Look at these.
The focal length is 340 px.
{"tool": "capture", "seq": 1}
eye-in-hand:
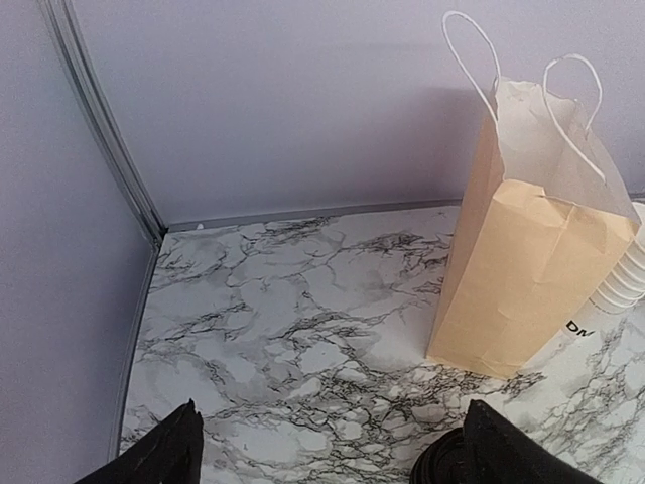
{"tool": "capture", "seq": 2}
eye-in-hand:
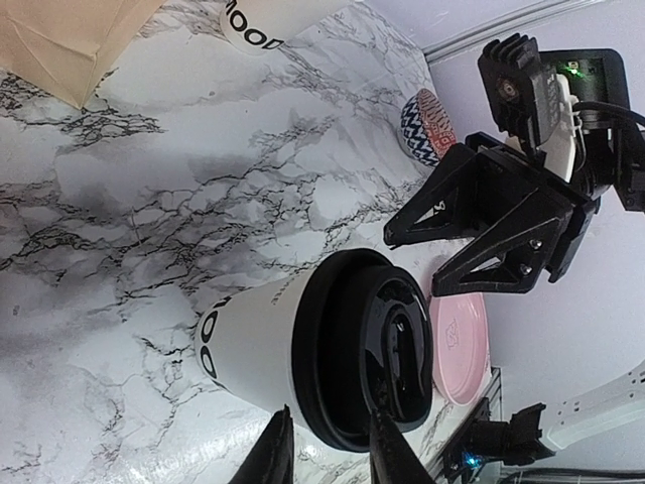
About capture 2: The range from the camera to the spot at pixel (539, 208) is 155 mm.
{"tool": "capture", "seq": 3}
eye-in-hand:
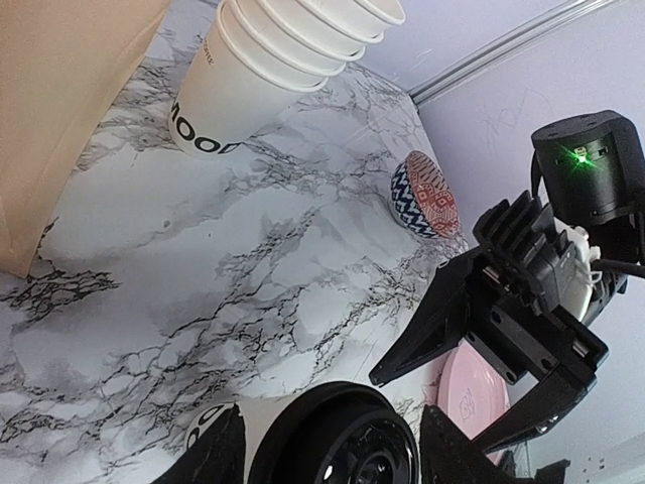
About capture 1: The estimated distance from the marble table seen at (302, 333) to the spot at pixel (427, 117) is 355 mm.
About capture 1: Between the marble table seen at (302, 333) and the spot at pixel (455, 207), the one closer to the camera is the marble table seen at (302, 333).
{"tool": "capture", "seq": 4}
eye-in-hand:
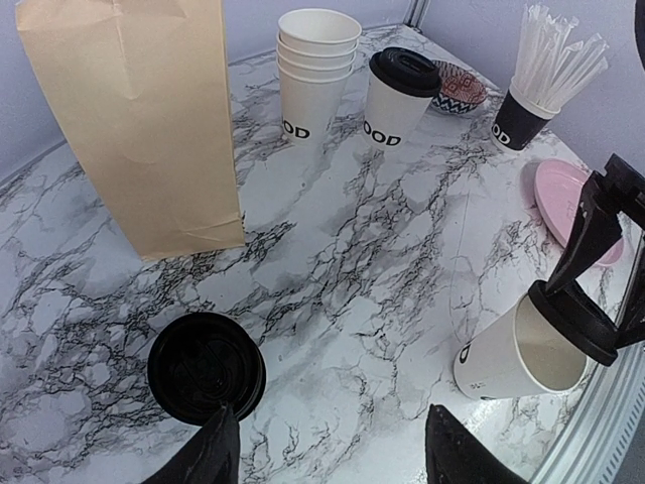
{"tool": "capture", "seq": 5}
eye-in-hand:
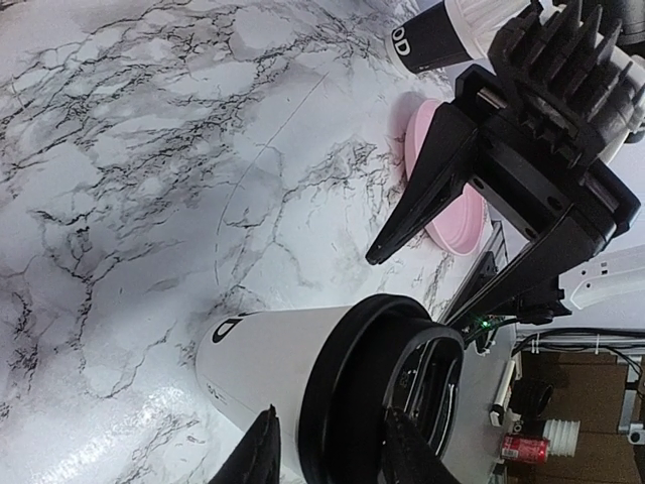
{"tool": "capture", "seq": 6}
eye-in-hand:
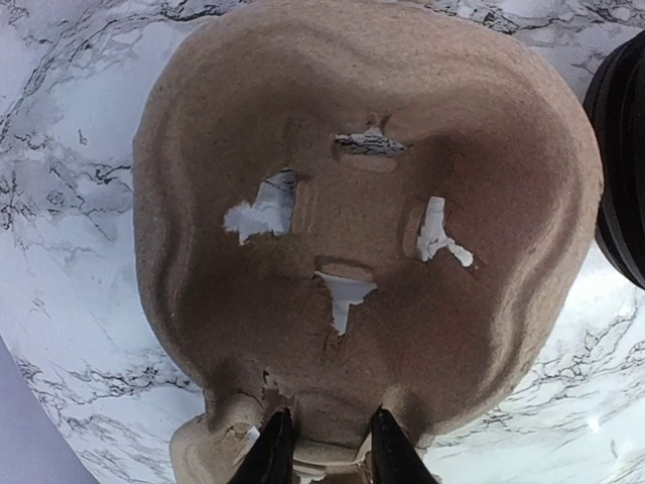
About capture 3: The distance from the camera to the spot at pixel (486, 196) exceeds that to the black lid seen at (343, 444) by 518 mm.
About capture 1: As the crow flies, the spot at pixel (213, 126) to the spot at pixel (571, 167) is 471 mm.
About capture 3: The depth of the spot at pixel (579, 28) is 447 mm.
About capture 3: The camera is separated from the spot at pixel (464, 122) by 638 mm.
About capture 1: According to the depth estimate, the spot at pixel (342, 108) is 453 mm from the camera.
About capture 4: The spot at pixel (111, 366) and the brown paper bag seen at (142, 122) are 227 mm apart.
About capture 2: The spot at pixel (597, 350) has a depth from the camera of 510 mm.
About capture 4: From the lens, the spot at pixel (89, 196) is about 346 mm away.
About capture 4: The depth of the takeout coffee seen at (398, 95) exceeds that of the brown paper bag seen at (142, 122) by 170 mm.
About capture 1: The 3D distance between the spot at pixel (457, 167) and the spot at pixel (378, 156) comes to 141 mm.
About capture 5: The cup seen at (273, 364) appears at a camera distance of 124 mm.
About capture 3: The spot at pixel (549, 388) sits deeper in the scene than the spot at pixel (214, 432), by 50 mm.
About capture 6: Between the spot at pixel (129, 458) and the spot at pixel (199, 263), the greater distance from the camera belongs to the spot at pixel (129, 458).
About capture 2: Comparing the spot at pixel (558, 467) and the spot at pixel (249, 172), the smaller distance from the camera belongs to the spot at pixel (249, 172).
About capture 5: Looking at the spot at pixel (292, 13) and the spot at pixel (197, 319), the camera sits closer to the spot at pixel (197, 319).
